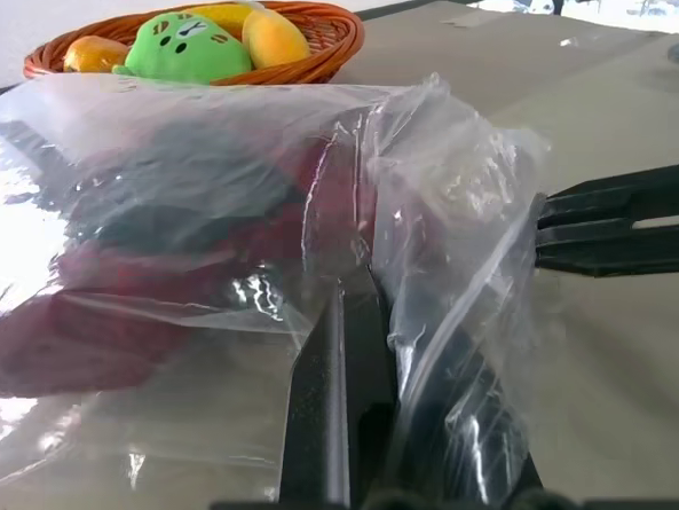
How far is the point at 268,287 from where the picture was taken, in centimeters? 11.0 centimeters.
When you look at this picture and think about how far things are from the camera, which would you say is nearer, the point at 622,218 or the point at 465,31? The point at 622,218.
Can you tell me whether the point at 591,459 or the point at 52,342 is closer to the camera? The point at 52,342.
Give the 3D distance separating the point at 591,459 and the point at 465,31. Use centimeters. 52.7 centimeters.
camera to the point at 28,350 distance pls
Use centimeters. 11.2 centimeters.
